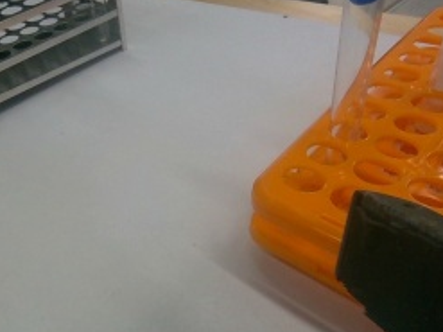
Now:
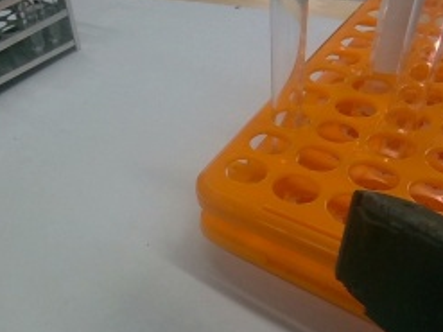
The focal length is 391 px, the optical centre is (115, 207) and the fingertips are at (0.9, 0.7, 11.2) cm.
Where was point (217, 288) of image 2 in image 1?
[262, 291]
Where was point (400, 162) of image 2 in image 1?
out of view
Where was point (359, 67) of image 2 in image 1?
[419, 84]
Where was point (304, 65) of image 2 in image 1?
[366, 79]
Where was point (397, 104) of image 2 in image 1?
out of view
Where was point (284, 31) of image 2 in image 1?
[350, 45]
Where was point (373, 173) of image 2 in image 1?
[428, 190]
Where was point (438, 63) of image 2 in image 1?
out of view
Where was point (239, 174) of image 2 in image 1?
[296, 183]
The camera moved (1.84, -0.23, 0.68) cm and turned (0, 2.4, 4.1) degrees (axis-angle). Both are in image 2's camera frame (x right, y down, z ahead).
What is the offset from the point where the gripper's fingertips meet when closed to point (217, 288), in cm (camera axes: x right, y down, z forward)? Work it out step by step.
In image 1: (262, 291)
Lens distortion: small
Corrected for the turn = (262, 291) rotated by (0, -2.4, -4.1) degrees = (249, 280)
Shift in x = 249 - 217 = 32 px
Pixels from centre = 249 - 115 = 134 px
Depth = (focal length · move right - pixels from centre · move ahead) / shift = (391 · 1.84 - 134 · 0.68) / 32 = (719.44 - 91.12) / 32 = 628.32 / 32 = 19.6 cm
Right of the camera = (x - centre x) · depth / focal length = (217 - 115) · 19.6 / 391 = 5.1 cm
Down from the camera = (y - centre y) · depth / focal length = (288 - 207) · 19.6 / 391 = 4.1 cm
From the fingertips = (right, down, depth) - fingertips = (5.1, 4.1, 19.6) - (0.9, 0.7, 11.2) = (4.2, 3.4, 8.4) cm
Between the fingers? no
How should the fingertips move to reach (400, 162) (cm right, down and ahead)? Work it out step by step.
In image 1: out of view, so can't triangulate
Depth ≈ 16.0 cm
Right of the camera = (x - centre x) · depth / focal length = (400 - 115) · 16.0 / 391 = 11.7 cm
Down from the camera = (y - centre y) · depth / focal length = (162 - 207) · 16.0 / 391 = -1.8 cm
From the fingertips = (right, down, depth) - fingertips = (11.7, -1.8, 16.0) - (0.9, 0.7, 11.2) = (10.8, -2.5, 4.8) cm
Between the fingers? no
